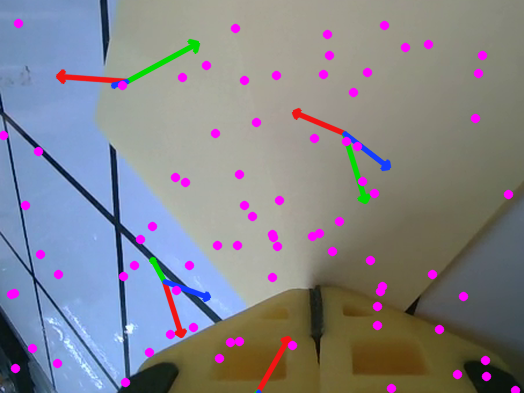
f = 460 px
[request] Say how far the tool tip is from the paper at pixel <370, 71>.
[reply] It's 52 mm.
